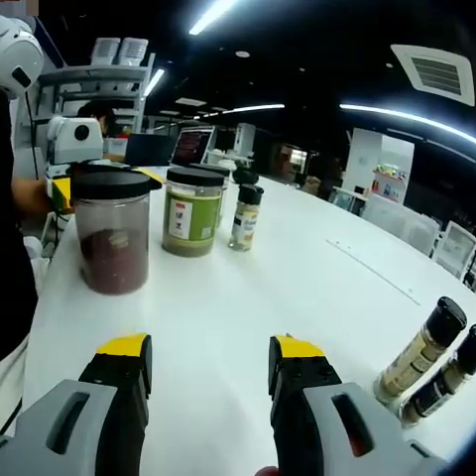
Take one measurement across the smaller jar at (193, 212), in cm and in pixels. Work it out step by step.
Actual span: about 7.4 cm
Edge pixels: (165, 210), (217, 215)
Apparent span = sqrt((217 - 165)^2 + (215 - 210)^2) = 52 px
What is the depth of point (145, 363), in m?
0.078
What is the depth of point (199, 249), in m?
0.308
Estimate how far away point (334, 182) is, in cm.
463.3
